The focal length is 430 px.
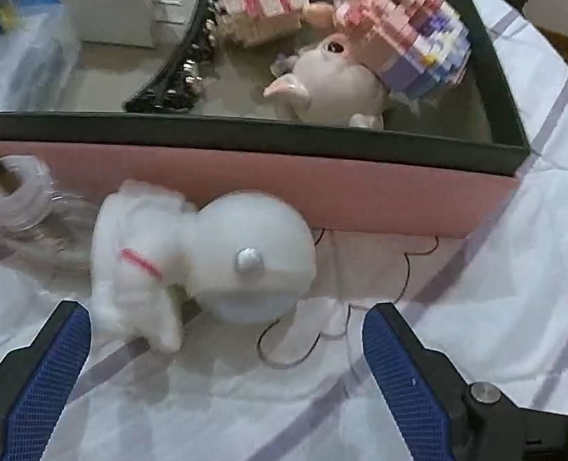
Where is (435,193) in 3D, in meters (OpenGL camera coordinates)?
(0.051, 0.011, -0.136)

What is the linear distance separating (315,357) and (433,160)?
7.6 cm

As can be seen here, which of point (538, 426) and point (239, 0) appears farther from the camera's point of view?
point (239, 0)

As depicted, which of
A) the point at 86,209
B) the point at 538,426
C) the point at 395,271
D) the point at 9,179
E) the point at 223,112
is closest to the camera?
the point at 538,426

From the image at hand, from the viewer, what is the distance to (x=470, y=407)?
7.5 cm

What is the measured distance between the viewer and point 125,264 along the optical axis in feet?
0.357

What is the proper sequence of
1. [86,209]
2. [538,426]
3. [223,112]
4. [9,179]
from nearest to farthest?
[538,426], [9,179], [86,209], [223,112]

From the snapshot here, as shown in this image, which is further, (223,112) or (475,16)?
(223,112)

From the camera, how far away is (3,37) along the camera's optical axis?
153 mm

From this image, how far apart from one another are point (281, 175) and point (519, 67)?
0.184 metres

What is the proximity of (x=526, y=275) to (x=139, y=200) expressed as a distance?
15.5 cm

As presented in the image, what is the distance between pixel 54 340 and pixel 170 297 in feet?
0.118

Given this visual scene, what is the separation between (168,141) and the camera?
0.118m

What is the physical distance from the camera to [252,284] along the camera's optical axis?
114mm

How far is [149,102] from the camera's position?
16.7 centimetres

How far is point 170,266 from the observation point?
0.370 feet

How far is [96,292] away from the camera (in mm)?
111

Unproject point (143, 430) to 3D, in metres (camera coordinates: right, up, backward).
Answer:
(-0.045, -0.069, -0.128)

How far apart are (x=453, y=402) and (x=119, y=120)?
111 mm

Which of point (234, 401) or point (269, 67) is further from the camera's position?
point (269, 67)

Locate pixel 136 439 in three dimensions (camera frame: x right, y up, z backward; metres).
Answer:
(-0.047, -0.072, -0.126)

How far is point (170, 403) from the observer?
0.438 feet

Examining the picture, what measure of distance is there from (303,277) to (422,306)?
0.189 ft
